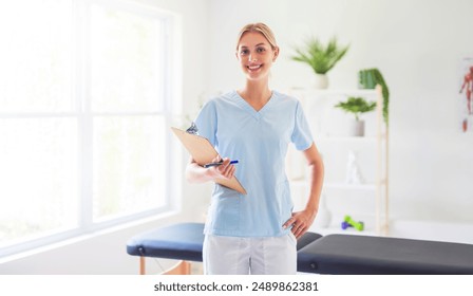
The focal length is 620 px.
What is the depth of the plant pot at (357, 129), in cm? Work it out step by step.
Endpoints: (356, 119), (356, 137)
Physical size ≈ 10.9 cm
Apparent size = 137 − 119 = 18 px
Depth = focal length × physical size / apparent size = 620 × 10.9 / 18 = 375.4 cm
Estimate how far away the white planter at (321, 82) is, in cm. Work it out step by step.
Endpoints: (321, 73), (321, 89)
Physical size ≈ 10.0 cm
Apparent size = 89 − 73 = 16 px
Depth = focal length × physical size / apparent size = 620 × 10.0 / 16 = 387.5 cm
